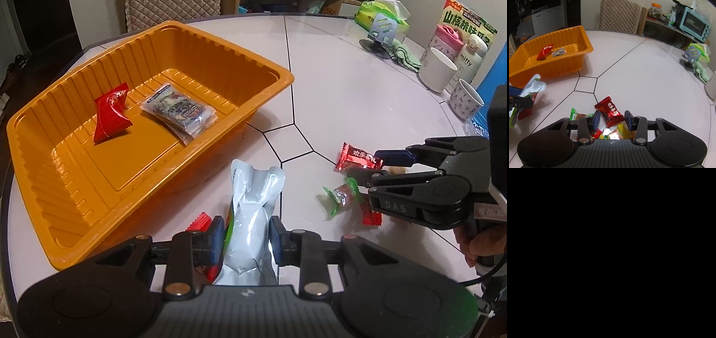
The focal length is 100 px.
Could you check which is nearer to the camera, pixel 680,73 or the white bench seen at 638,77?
white bench seen at 638,77
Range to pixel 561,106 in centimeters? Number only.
17.4
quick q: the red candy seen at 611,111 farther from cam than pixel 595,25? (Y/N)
N
